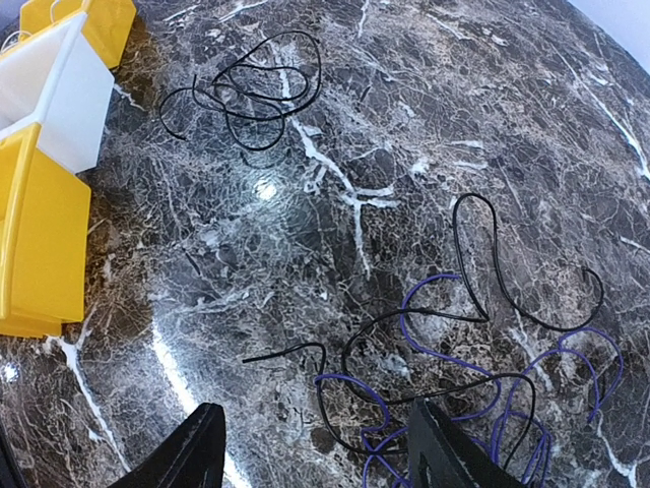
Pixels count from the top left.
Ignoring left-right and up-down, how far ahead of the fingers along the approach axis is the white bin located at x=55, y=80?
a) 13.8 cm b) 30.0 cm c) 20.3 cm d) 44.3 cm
a) 13.8 cm
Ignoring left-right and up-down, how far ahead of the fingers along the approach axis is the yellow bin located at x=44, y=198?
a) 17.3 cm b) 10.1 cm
b) 10.1 cm
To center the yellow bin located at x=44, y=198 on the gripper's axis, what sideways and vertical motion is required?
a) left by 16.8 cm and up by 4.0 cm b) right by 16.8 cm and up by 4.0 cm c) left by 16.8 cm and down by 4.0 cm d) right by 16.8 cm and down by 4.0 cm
a) left by 16.8 cm and up by 4.0 cm
